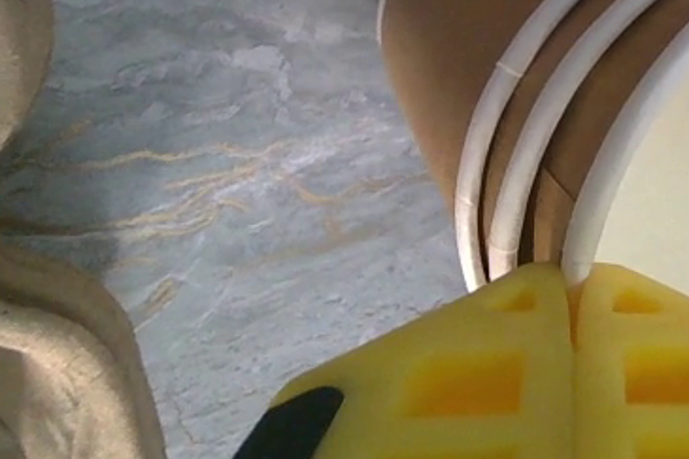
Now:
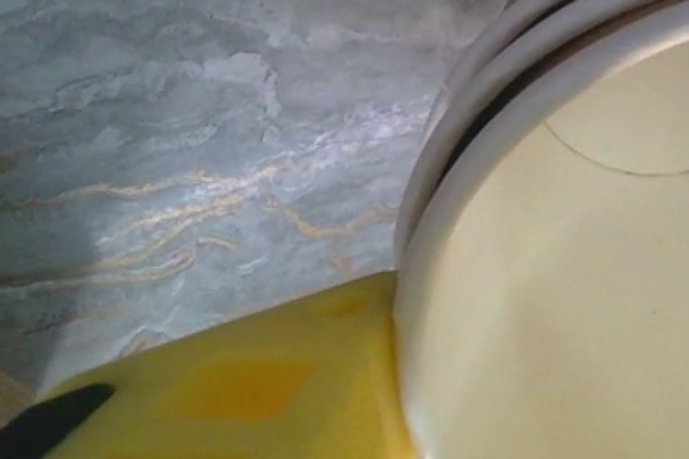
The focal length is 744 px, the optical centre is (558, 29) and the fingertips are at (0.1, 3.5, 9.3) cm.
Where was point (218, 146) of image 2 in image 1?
[239, 122]
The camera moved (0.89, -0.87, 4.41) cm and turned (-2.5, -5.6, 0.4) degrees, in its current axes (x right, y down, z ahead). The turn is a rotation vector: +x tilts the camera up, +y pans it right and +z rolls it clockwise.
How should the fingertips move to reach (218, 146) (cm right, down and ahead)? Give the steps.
In image 1: (239, 122)
Lens distortion: small
Corrected for the turn = (239, 122) rotated by (2.5, 5.6, -0.4) degrees = (324, 88)
Shift in x = 324 - 218 = 106 px
Pixels from centre = 324 - 558 = -234 px
Depth = (focal length * move right - pixels from centre * move ahead) / shift = (744 * 0.89 - (-234) * 4.41) / 106 = (662.16 - (-1031.94)) / 106 = 1694.1 / 106 = 16.0 cm
Right of the camera = (x - centre x) * depth / focal length = (218 - 558) * 16.0 / 744 = -7.3 cm
Down from the camera = (y - centre y) * depth / focal length = (146 - 29) * 16.0 / 744 = 2.5 cm
From the fingertips = (right, down, depth) - fingertips = (-7.3, 2.5, 16.0) - (0.1, 3.5, 9.3) = (-7.4, -1.0, 6.7) cm
Between the fingers? no
